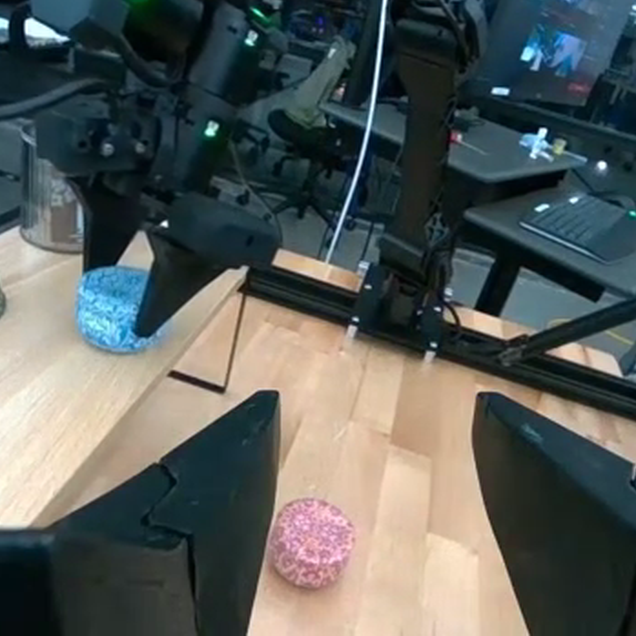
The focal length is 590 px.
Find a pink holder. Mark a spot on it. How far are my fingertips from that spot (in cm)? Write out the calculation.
Where the fingertips would meet: at (375, 417), depth: about 11.0 cm
Pink holder: at (312, 540), depth: about 43.8 cm
Forward = object depth - fingertip depth = 43.8 - 11.0 = 32.8 cm
Right of the fingertips: about -1.6 cm
Down from the fingertips: about 14.9 cm
Total distance = sqrt(forward^2 + right^2 + down^2) = sqrt(32.8^2 + (-1.6)^2 + 14.9^2) = 36.1 cm
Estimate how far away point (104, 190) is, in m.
0.395
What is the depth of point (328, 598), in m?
0.444
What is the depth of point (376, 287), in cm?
82.5
